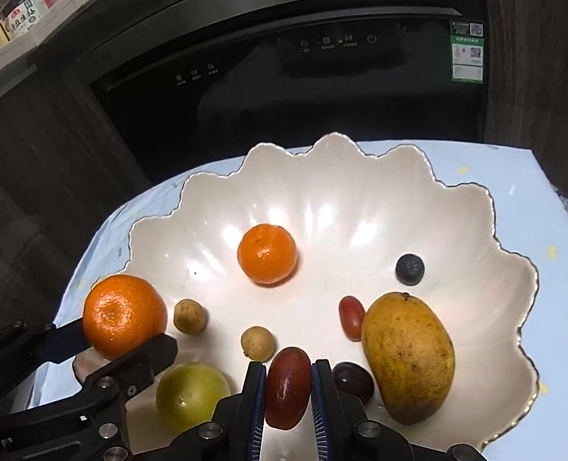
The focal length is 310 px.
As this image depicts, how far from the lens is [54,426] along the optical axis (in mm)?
73

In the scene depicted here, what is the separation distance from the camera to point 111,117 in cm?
47.3

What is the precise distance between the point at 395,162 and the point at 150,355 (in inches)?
7.86

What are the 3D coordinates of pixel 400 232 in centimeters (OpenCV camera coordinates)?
(8.5, -0.1, 21.9)

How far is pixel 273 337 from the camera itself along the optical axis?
197mm

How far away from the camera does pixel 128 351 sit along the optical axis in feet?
0.40

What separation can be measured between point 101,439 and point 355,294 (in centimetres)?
18.1

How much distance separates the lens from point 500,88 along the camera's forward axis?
0.31 metres

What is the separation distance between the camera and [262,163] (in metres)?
0.26

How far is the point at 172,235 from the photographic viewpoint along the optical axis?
25.2cm

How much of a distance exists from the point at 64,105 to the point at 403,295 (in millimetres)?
579

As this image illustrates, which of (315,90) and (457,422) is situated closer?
(457,422)

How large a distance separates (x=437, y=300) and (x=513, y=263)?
61 millimetres

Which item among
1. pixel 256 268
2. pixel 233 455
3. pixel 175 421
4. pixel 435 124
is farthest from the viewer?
pixel 435 124

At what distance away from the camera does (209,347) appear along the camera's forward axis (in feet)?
0.71

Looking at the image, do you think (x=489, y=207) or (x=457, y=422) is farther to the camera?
(x=489, y=207)

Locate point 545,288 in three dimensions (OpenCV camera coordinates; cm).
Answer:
(19.4, 3.2, 17.0)

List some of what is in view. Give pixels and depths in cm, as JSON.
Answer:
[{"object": "red cherry tomato", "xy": [352, 316], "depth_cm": 18.7}, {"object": "scalloped white bowl", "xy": [201, 191], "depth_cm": 26.0}, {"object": "dark red oblong fruit", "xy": [288, 388], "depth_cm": 10.2}, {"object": "dark plum", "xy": [353, 380], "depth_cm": 14.9}, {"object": "mango", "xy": [408, 357], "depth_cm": 14.1}, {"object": "blueberry", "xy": [409, 269], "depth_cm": 20.0}]
